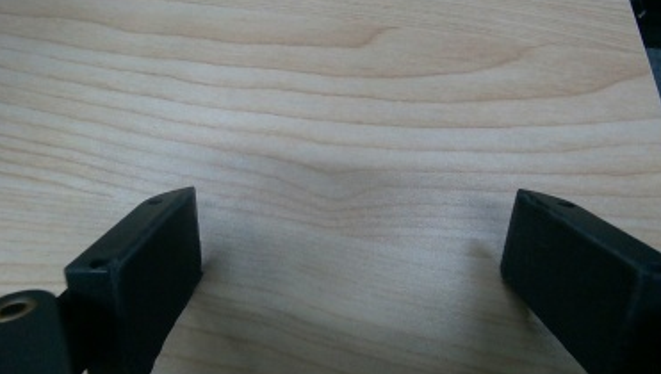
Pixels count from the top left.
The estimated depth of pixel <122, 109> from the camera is 12.5 cm.
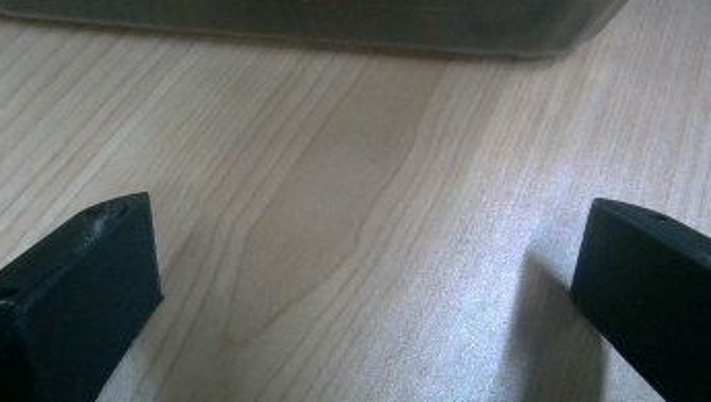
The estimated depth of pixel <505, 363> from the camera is 9.5 cm.
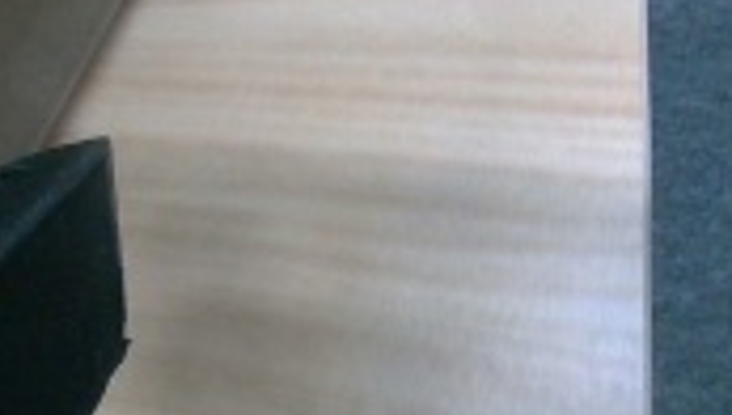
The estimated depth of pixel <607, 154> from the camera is 14.3 cm.
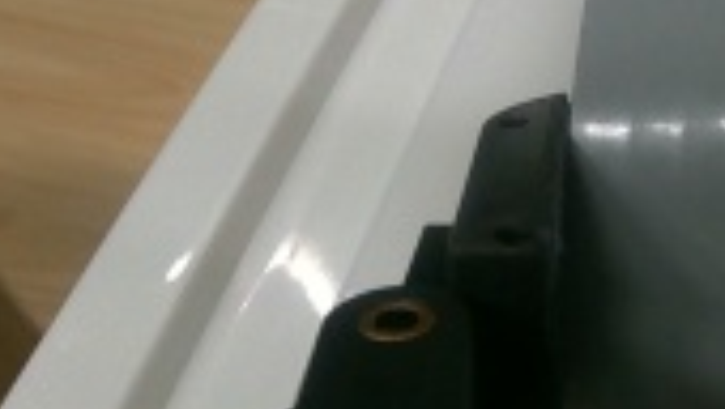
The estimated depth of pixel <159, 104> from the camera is 34.0 cm.
